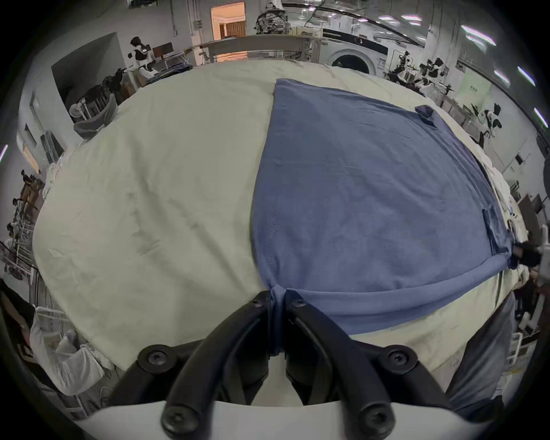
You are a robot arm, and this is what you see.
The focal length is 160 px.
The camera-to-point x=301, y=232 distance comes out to 0.16 metres.
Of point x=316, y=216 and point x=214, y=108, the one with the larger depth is point x=214, y=108.
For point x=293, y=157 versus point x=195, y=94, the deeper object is point x=195, y=94.
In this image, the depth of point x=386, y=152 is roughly 0.20 metres.
